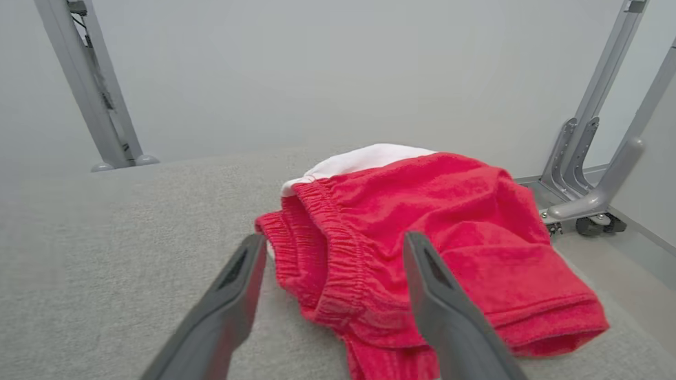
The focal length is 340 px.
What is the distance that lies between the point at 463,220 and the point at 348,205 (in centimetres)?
6.6

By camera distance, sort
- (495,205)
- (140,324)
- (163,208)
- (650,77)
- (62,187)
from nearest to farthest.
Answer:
(140,324), (495,205), (163,208), (62,187), (650,77)

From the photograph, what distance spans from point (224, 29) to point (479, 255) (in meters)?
0.534

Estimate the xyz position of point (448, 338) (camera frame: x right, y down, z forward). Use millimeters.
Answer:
(23, 32, 71)

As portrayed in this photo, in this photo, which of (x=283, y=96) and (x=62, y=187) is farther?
(x=283, y=96)

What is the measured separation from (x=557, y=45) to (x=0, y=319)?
0.912 m

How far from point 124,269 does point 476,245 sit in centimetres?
20.8

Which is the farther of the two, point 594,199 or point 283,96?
point 594,199

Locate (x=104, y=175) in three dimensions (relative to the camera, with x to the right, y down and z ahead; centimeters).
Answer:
(-22.1, -1.4, 31.5)

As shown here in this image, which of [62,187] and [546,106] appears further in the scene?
[546,106]

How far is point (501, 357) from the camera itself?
6.3cm

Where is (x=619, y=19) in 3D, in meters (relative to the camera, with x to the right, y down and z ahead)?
(0.574, -0.348, 0.706)

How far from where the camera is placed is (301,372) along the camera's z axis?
15.7 centimetres

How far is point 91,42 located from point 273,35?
0.890ft

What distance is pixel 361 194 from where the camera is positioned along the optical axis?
0.204 metres

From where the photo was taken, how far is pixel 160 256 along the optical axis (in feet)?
0.711

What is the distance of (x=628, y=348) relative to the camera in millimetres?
181

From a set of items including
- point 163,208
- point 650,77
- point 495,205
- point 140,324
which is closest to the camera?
point 140,324

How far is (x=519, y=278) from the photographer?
0.524 ft

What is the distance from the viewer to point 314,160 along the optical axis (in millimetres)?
354

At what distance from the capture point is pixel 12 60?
0.475 meters

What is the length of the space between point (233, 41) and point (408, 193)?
469mm

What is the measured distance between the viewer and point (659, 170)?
0.647 meters
